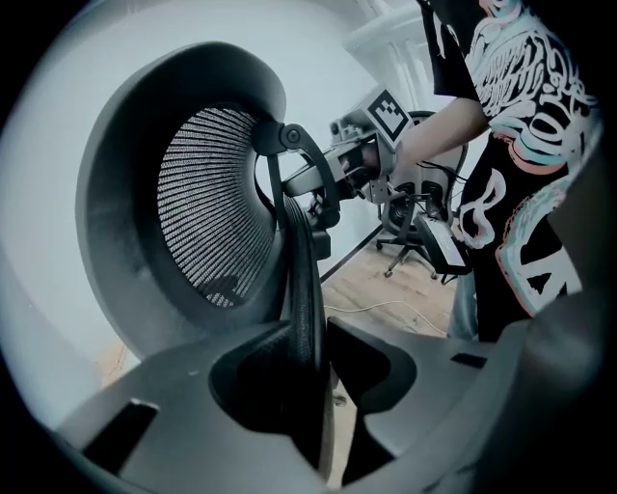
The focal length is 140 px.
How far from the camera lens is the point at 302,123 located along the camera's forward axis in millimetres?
758

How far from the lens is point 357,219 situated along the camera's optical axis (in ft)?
4.30

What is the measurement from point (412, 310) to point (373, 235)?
0.90 metres

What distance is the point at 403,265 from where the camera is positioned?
3.699ft

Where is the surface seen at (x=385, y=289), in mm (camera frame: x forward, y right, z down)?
(1022, 598, 339)

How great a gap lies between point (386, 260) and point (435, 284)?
470 millimetres

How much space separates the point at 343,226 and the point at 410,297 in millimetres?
777

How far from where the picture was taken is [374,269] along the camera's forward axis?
3.972 ft

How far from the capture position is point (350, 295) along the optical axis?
1.09 metres

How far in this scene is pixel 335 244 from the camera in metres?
1.25

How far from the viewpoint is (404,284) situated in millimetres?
994

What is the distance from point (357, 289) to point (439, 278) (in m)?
0.68

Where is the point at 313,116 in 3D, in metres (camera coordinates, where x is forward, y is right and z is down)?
(0.778, 0.040, -0.867)

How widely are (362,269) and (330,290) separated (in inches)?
14.04

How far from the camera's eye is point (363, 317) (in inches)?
36.03

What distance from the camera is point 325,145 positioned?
0.89 meters

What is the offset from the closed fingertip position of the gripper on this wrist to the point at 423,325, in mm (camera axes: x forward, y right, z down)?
(602, 730, 454)

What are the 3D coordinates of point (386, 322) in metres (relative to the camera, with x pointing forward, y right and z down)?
(0.833, 0.520, 0.510)

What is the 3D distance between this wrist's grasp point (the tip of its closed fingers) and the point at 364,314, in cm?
101.2

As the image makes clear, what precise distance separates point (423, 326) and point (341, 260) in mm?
849
